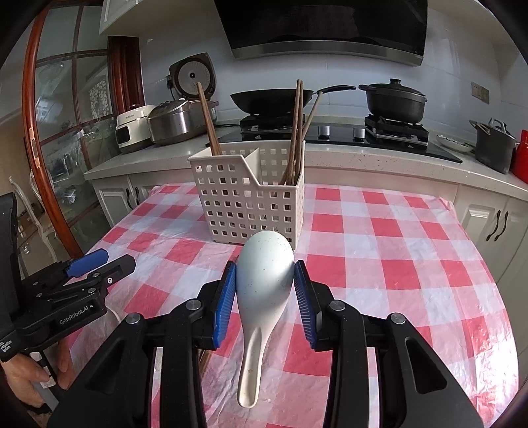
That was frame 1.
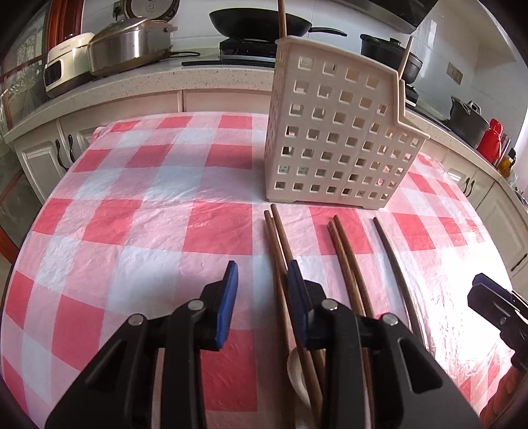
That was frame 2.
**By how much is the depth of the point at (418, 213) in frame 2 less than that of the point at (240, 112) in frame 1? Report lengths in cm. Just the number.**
76.6

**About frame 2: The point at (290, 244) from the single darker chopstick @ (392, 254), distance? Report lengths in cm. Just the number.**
10.5

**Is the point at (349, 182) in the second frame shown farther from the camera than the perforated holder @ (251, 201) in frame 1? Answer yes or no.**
No.

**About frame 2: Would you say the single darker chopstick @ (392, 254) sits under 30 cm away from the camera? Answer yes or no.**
Yes.

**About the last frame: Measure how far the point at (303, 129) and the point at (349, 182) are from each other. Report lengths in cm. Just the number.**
7.3

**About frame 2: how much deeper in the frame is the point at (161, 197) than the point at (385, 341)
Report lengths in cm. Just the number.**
13.3

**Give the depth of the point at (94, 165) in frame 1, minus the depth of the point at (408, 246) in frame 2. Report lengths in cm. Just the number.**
86.6

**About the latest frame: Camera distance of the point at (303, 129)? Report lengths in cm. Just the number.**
14.2

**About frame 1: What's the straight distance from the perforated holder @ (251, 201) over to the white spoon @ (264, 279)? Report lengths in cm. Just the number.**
16.9

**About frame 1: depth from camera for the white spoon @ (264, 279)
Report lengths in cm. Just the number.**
11.0

